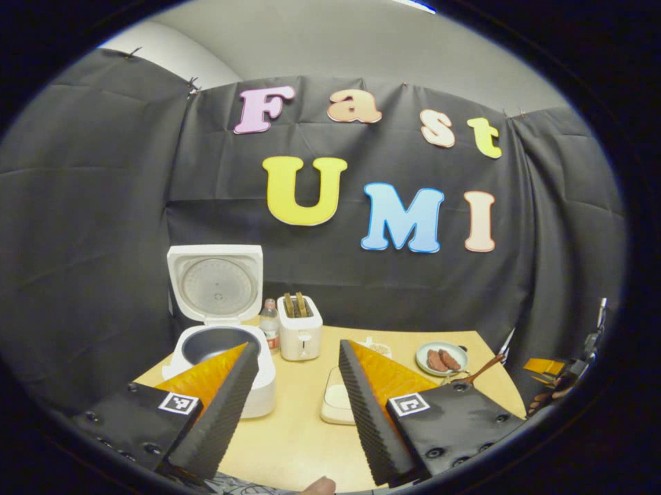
Give me the depth of the toaster @ [299, 328]. Tell me briefly. Answer: Maybe 35.9 cm.
Could you work out the distance between the toaster @ [299, 328] and the point at [372, 262]? Tell me briefly. Answer: Approximately 23.4 cm.
Give me the range from the camera to the bottle @ [270, 324]. Answer in a sentence. Answer: I'd estimate 38.8 cm.
I want to know how far the point at [336, 264] is from the camera. Answer in a sentence. Answer: It's 49.4 cm away.
